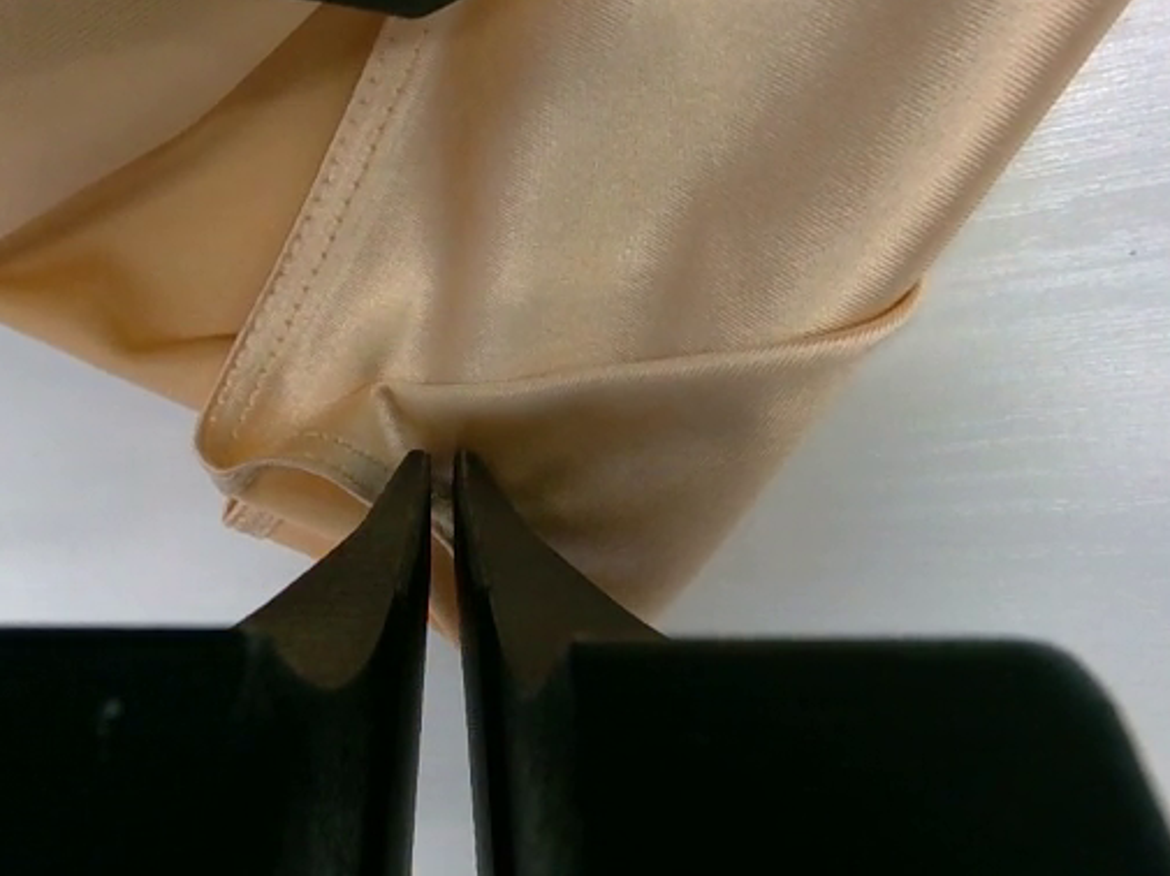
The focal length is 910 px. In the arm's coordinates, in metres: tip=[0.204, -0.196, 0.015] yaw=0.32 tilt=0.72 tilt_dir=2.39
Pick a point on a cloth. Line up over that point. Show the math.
Cloth: pixel (585, 225)
Going straight down, the gripper lands at: (451, 471)
Error right in the picture: about 0.022 m
Error up in the picture: about 0.042 m
Picture right, in the arm's axes = (cos(yaw), sin(yaw)) = (cos(0.32), sin(0.32)) = (0.949, 0.315)
Picture up, in the arm's axes = (-sin(yaw), cos(yaw)) = (-0.315, 0.949)
Move = error right * picture right + error up * picture up = 0.022 * (0.949, 0.315) + 0.042 * (-0.315, 0.949) = (0.008, 0.047) m
Goal = tip + move = (0.204, -0.196) + (0.008, 0.047) = (0.212, -0.149) m
Length of the move = sqrt(0.008^2 + 0.047^2) = 0.048 m
Lined up before the move (within 0.02 m)? 0.048 >= 0.02, so no
